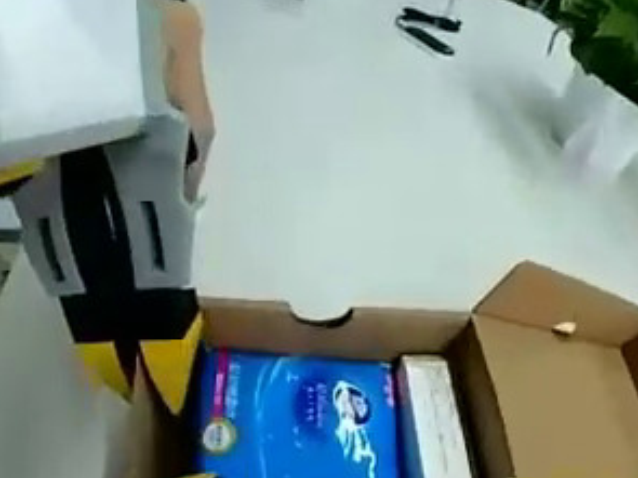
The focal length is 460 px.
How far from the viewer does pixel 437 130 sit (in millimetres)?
538

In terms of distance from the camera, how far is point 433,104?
0.592 metres

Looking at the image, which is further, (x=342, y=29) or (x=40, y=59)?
(x=342, y=29)

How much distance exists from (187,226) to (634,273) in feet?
1.590

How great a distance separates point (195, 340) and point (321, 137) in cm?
33.1

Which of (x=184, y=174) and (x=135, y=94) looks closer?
(x=135, y=94)

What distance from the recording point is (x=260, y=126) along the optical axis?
47.2 centimetres

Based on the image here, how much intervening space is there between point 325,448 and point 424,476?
47 millimetres

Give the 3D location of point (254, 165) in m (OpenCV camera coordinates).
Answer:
(-0.061, -0.069, 0.422)

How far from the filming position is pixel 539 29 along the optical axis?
3.973ft

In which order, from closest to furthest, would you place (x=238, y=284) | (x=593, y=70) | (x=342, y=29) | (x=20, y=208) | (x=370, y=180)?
(x=20, y=208) → (x=238, y=284) → (x=370, y=180) → (x=593, y=70) → (x=342, y=29)

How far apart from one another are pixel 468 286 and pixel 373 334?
0.174m

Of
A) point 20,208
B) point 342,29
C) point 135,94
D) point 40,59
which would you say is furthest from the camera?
point 342,29

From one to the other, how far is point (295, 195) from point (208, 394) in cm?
23.1

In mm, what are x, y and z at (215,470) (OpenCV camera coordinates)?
(-45, 97, 173)

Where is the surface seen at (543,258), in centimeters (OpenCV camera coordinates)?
(21.9, 1.6, 40.7)

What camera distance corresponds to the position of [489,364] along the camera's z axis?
0.197 m

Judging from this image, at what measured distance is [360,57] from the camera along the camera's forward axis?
2.169 ft

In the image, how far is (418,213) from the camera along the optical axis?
41.5 cm

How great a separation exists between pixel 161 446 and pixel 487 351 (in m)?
0.161

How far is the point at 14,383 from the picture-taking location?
9.17 inches

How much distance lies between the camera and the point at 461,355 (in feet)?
0.716

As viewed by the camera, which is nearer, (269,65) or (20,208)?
(20,208)
